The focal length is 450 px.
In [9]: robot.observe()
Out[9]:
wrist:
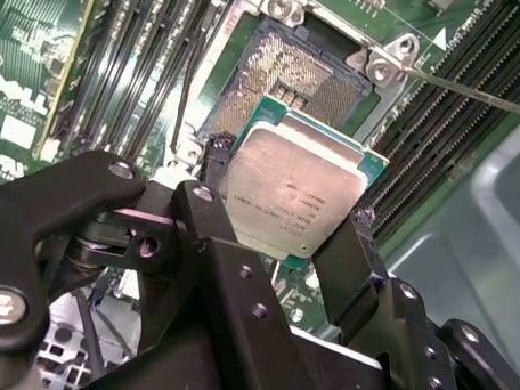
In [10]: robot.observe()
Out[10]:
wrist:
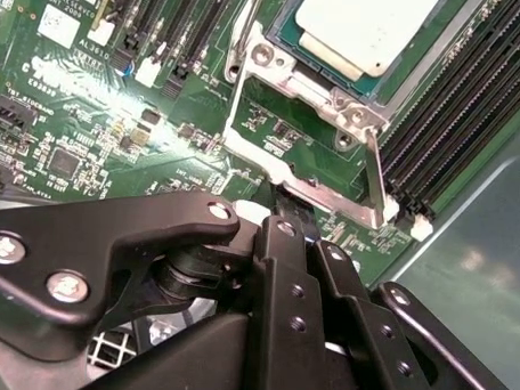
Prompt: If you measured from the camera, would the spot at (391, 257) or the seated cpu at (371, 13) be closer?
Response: The seated cpu at (371, 13)

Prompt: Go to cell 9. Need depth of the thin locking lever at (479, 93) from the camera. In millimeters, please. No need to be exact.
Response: 137 mm

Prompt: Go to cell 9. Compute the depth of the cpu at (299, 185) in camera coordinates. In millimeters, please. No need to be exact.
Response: 149 mm

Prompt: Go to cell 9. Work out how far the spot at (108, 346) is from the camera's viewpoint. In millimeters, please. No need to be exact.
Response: 283 mm

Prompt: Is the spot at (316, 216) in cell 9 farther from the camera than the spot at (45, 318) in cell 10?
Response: Yes

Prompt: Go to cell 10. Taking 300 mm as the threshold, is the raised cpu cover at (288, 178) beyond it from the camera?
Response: No

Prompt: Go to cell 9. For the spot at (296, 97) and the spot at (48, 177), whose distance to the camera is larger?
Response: The spot at (296, 97)

